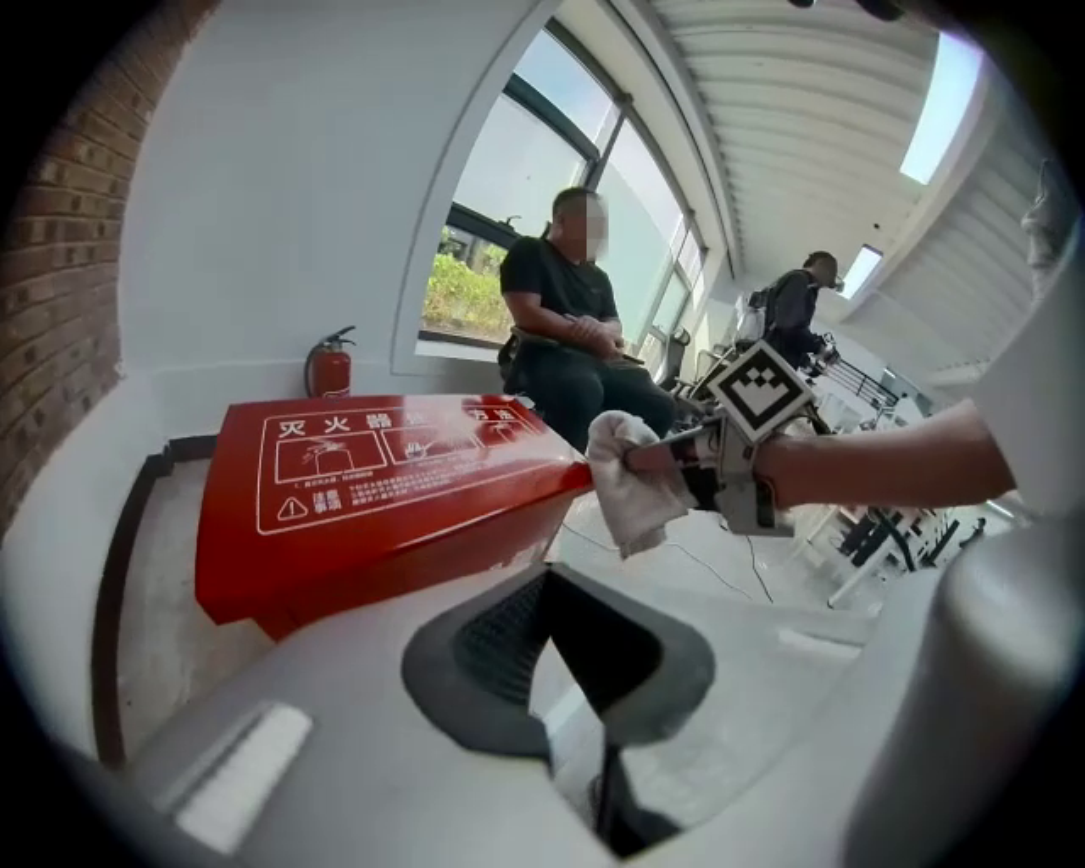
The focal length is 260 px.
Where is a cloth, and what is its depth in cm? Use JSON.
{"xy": [631, 490], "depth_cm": 28.2}
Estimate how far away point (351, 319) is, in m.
0.76
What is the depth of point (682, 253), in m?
2.56
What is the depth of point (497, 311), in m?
1.53
